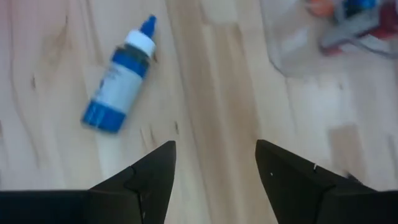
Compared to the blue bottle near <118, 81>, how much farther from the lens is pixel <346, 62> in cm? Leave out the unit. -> 9.0
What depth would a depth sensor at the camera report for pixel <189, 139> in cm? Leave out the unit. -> 21.6
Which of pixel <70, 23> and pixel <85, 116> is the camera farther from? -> pixel <70, 23>
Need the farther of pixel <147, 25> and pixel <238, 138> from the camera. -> pixel <238, 138>
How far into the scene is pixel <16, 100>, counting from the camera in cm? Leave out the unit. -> 18.6
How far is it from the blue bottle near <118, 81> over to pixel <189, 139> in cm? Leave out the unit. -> 9.2
